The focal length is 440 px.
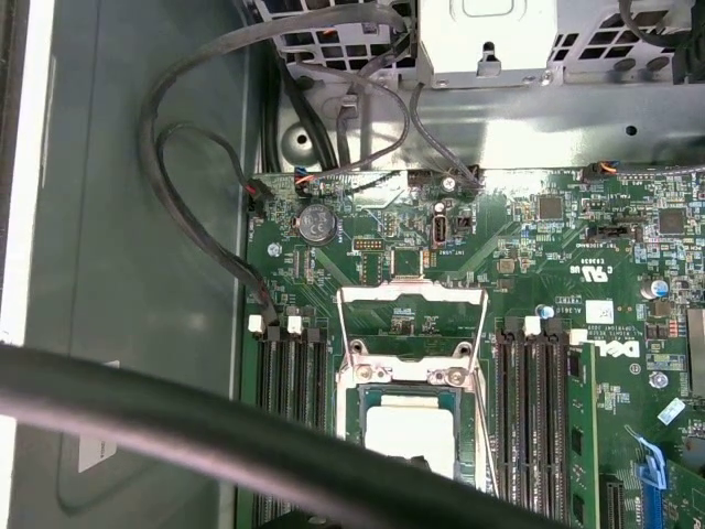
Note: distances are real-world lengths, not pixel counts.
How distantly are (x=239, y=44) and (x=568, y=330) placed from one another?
0.607 feet

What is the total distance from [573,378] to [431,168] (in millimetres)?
129

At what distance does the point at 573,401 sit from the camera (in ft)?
0.659

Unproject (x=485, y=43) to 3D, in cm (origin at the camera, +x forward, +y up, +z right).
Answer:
(15.3, 8.0, 4.7)

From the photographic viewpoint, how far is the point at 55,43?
0.365 ft

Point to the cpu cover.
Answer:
(410, 292)

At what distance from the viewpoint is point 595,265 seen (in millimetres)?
218

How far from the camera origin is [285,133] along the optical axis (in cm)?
26.1

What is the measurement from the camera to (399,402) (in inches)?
8.51

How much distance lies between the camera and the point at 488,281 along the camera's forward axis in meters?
0.224

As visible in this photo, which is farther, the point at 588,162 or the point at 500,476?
the point at 588,162

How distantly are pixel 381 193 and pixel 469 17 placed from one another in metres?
0.099

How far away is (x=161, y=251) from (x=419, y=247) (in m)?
0.126

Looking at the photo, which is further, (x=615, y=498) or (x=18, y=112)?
(x=615, y=498)

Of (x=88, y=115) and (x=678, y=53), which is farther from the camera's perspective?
(x=678, y=53)

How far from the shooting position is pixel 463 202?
229 millimetres

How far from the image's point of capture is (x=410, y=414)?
0.213 metres

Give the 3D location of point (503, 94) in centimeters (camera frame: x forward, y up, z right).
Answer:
(24.6, 10.0, 8.6)
